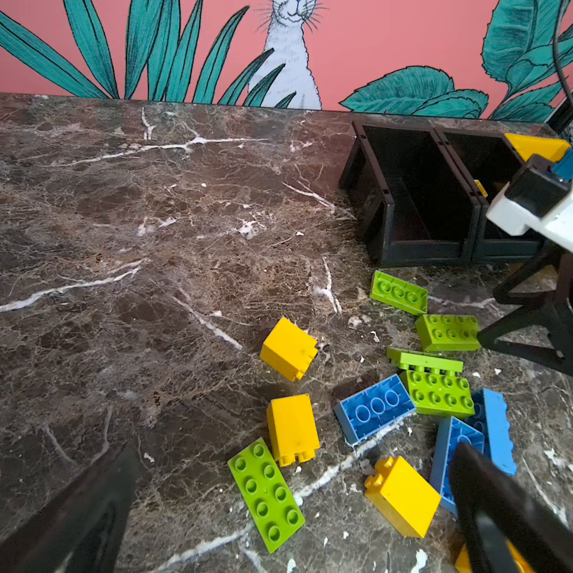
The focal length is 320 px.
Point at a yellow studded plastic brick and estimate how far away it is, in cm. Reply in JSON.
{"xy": [401, 494], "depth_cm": 23.8}
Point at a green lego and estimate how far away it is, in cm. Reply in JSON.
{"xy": [277, 514], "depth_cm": 23.4}
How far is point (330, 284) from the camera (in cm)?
36.8
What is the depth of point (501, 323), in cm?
27.6
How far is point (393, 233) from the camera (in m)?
0.429
